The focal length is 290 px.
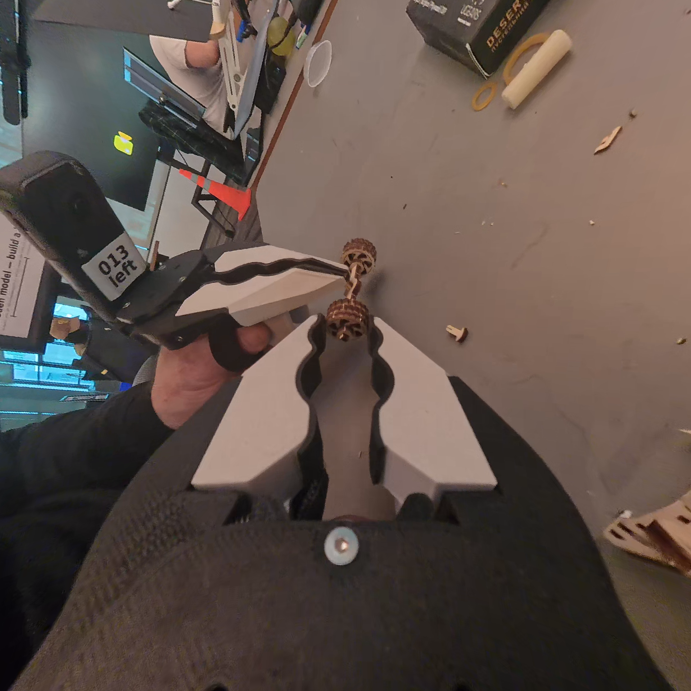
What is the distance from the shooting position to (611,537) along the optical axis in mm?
76

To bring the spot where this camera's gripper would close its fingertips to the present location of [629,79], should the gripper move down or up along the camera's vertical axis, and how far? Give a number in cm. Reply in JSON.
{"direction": "up", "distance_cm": 8.1}

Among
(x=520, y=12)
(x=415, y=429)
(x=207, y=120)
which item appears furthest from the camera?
(x=207, y=120)

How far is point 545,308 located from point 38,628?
31.1cm

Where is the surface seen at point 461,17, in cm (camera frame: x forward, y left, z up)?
(14.6, -5.8, 16.5)

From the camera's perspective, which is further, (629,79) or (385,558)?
(629,79)

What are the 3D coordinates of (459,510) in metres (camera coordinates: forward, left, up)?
(0.059, -0.023, -0.033)

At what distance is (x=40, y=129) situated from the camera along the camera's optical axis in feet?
8.463

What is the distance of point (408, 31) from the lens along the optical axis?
224 mm

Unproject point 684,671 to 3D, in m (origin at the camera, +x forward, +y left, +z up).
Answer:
(0.071, -0.083, -0.079)

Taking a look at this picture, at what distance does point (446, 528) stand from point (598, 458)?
0.073 m

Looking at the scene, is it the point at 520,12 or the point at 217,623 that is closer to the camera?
the point at 217,623

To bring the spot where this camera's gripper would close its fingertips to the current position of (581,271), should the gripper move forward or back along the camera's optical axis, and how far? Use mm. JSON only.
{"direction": "back", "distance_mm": 48}

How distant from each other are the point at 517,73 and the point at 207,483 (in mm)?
212

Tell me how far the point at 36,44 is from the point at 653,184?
3.978m

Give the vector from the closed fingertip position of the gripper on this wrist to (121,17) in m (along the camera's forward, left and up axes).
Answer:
(0.382, 0.413, 0.590)

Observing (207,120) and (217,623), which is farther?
(207,120)

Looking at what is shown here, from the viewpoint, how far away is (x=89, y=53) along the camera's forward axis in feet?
7.623

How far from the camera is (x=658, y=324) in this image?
86 millimetres

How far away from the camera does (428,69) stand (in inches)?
7.72

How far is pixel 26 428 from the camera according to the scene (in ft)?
0.880

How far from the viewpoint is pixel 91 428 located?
24.5 cm

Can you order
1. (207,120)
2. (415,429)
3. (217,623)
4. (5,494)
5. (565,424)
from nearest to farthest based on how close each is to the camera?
1. (217,623)
2. (415,429)
3. (565,424)
4. (5,494)
5. (207,120)

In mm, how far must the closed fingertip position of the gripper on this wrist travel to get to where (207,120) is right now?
2145

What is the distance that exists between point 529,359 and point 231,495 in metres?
0.111

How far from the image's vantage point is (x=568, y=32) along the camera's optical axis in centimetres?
12.5

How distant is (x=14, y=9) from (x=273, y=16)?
3.303m
